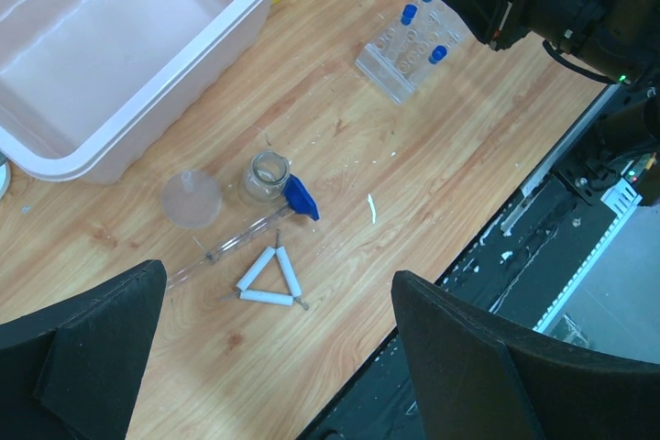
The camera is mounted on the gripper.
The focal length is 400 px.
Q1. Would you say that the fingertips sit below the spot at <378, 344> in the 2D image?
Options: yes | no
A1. no

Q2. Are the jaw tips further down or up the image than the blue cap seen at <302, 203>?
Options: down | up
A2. down

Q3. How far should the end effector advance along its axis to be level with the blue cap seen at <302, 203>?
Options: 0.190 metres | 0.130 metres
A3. 0.190 metres

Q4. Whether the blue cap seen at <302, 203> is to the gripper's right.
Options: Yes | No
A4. Yes

